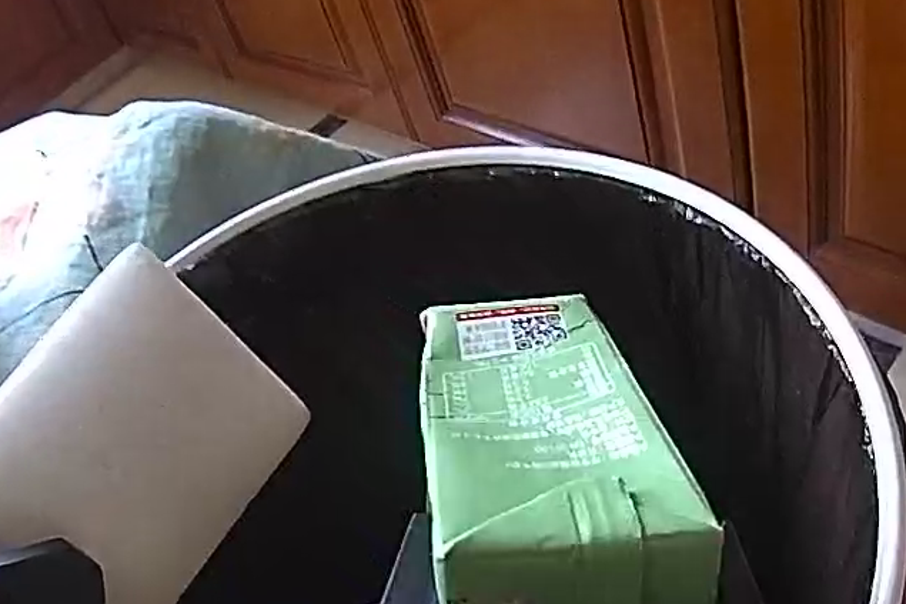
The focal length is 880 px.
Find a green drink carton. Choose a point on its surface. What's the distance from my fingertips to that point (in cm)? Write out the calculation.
Where the fingertips would meet: at (568, 553), depth ≈ 12.9 cm
Green drink carton: at (567, 520), depth ≈ 9.4 cm
Forward = object depth − fingertip depth = 9.4 − 12.9 = -3.5 cm
Right of the fingertips ≈ 0.0 cm
Down from the fingertips ≈ -1.4 cm
Straight-line distance = √(forward² + right² + down²) = √((-3.5)² + 0.0² + (-1.4)²) = 3.8 cm
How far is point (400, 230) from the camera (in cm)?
23.4
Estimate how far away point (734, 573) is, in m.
0.101
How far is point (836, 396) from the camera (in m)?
0.162
